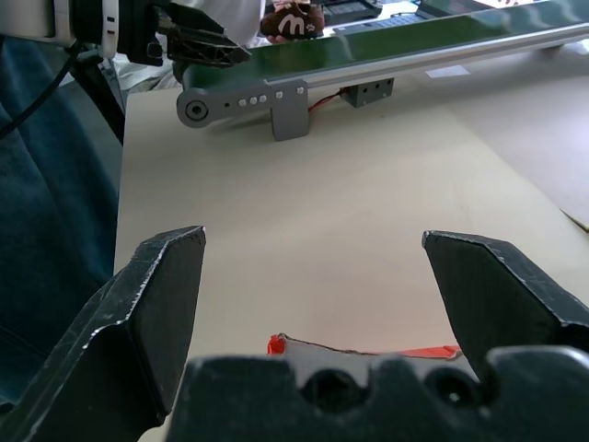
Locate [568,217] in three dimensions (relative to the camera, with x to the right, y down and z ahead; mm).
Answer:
(233, -2, 306)

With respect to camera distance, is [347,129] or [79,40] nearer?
[79,40]

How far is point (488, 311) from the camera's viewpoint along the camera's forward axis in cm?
7.5

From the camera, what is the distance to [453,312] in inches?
3.52

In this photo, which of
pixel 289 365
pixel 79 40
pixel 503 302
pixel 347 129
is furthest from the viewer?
pixel 347 129

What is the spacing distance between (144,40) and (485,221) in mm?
322

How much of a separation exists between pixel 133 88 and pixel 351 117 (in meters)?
0.364

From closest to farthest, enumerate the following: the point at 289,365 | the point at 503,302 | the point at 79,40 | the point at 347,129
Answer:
the point at 289,365
the point at 503,302
the point at 79,40
the point at 347,129

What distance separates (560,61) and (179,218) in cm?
56.0

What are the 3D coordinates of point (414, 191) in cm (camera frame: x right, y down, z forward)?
(11.2, -2.6, 33.4)

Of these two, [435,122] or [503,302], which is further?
[435,122]

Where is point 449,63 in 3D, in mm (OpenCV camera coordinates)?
(179, -178, 413)

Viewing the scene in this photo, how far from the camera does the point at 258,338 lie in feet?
0.766

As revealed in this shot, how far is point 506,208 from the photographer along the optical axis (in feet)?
1.030

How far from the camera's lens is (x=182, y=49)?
325mm

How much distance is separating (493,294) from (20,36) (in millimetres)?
348

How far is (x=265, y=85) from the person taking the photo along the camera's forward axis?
353mm

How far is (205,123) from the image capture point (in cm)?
35.4

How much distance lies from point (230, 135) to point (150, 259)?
0.356 m

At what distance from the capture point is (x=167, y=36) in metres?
0.309

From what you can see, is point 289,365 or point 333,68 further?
point 333,68

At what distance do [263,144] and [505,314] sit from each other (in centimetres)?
35.0

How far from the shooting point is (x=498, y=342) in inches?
2.80
